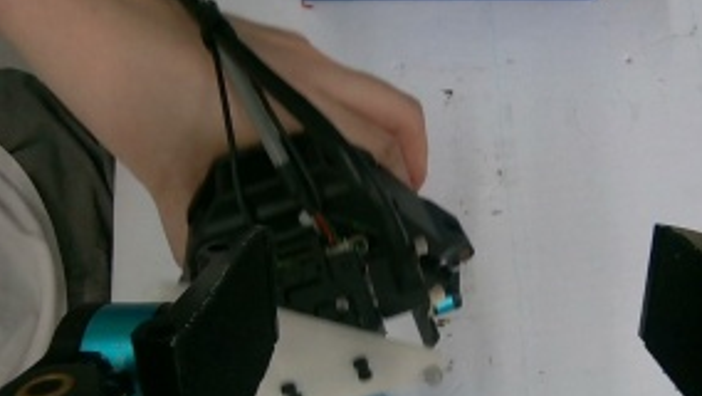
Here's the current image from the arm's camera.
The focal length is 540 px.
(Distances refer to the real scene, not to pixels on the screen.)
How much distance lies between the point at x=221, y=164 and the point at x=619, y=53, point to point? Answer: 380 millimetres.
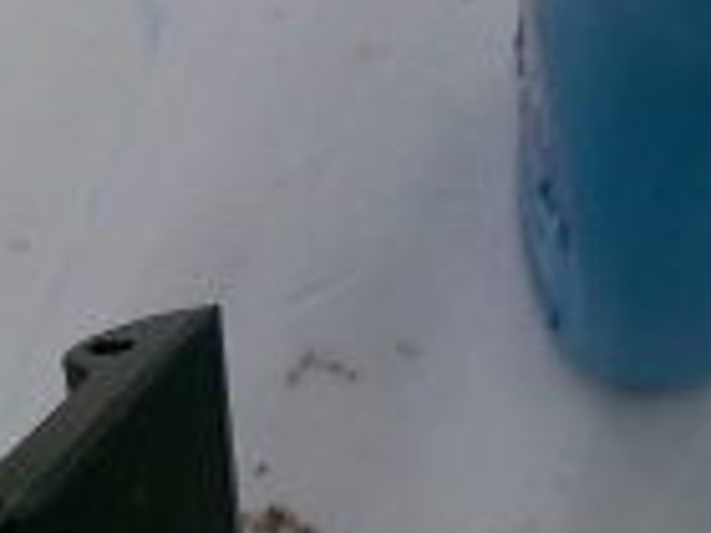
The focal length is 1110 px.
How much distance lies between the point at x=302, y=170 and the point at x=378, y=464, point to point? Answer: 68 millimetres.
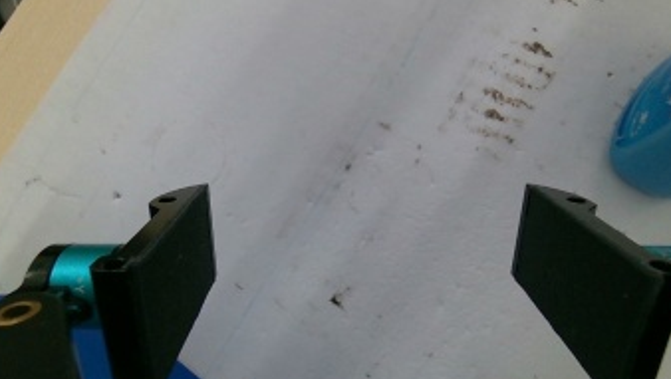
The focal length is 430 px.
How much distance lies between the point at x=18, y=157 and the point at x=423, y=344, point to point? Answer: 294 millimetres.
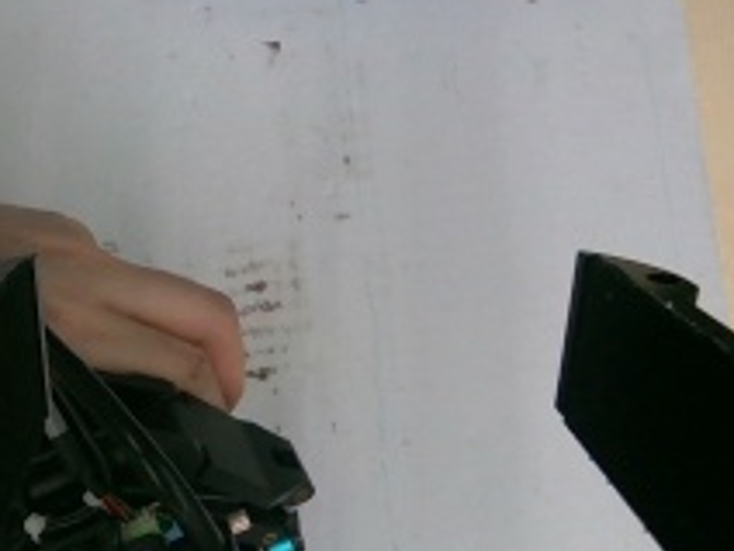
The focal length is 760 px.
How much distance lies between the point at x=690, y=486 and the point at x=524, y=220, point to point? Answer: 364 millimetres.
